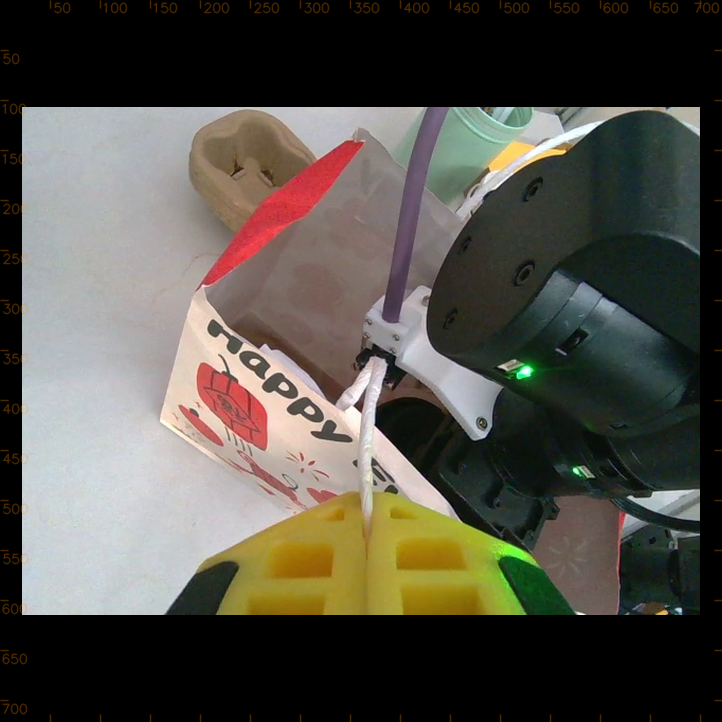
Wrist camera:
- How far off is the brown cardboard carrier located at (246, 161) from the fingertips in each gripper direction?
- left: 4.7 in, up: 2.8 in, forward: 15.4 in
